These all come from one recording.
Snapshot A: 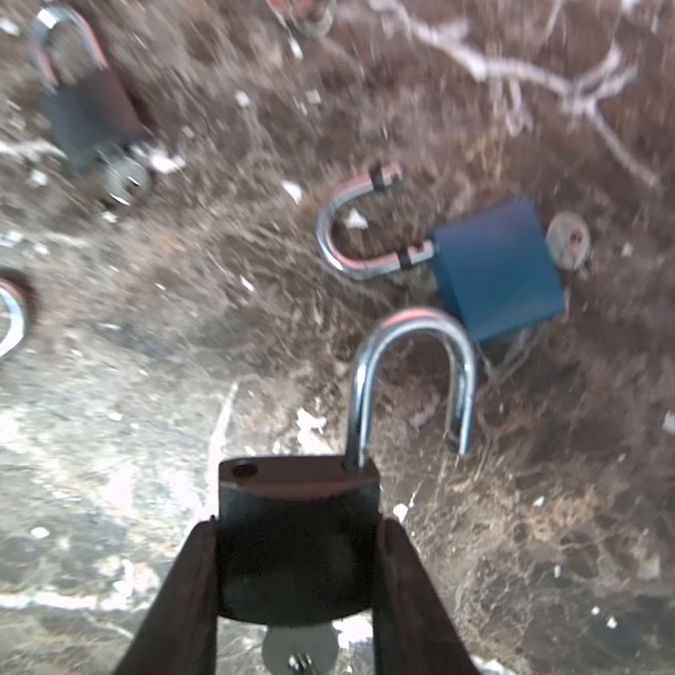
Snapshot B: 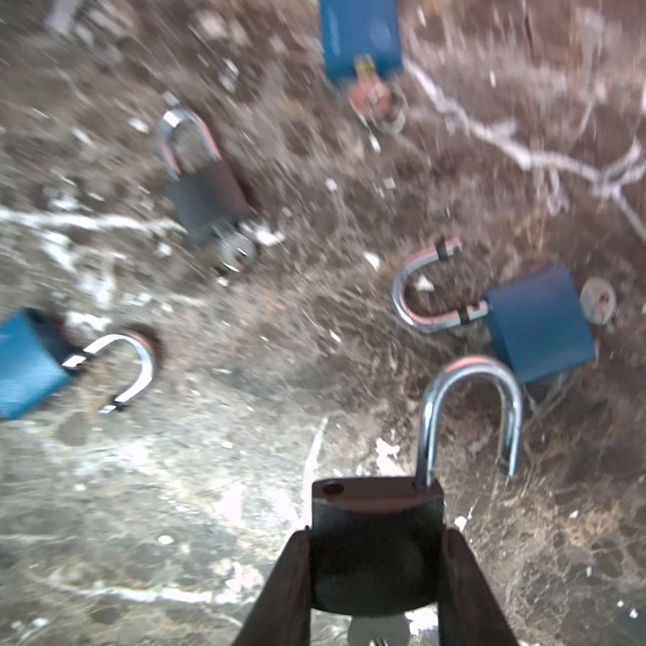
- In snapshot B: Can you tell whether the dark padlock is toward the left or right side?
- left
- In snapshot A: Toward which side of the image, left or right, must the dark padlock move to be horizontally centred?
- right
